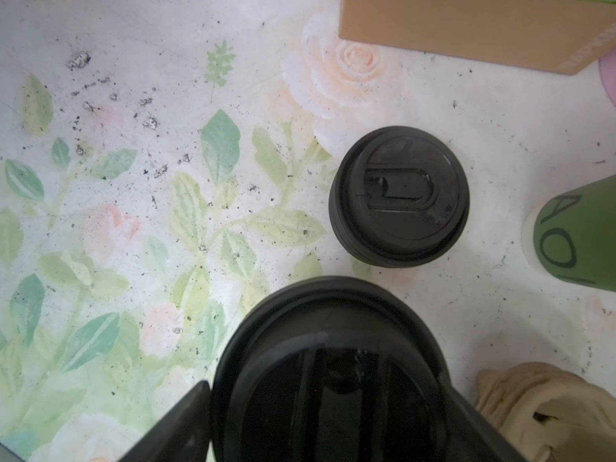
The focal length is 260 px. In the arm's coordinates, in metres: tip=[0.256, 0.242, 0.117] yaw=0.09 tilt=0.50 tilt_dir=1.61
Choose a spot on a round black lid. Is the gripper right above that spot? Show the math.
Round black lid: pixel (400, 188)
Where the gripper would land: (319, 395)
Error right in the image ≈ 0.051 m
Error up in the image ≈ 0.085 m
Image right, in the arm's axes = (cos(yaw), sin(yaw)) = (cos(0.09), sin(0.09)) = (0.996, 0.090)
Image up, in the arm's axes = (-sin(yaw), cos(yaw)) = (-0.090, 0.996)
Move = error right × image right + error up × image up = 0.051 × (0.996, 0.090) + 0.085 × (-0.090, 0.996) = (0.043, 0.089) m
New position = tip + move = (0.256, 0.242) + (0.043, 0.089) = (0.299, 0.331) m
Length of the move = √(0.043² + 0.089²) = 0.099 m
Lined up (within 0.02 m)? 0.099 ≥ 0.02, so no
